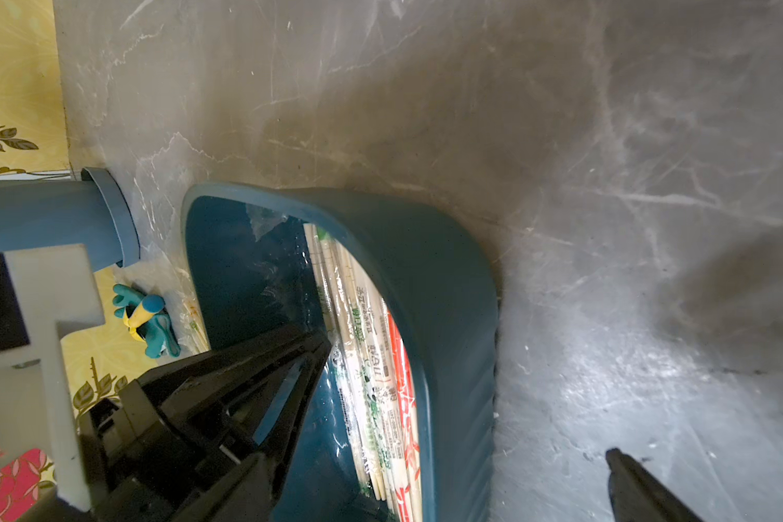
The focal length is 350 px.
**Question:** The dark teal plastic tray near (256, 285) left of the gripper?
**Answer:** yes

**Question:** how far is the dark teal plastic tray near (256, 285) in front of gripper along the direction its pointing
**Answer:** 13 cm

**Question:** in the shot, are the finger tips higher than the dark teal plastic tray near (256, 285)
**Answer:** no

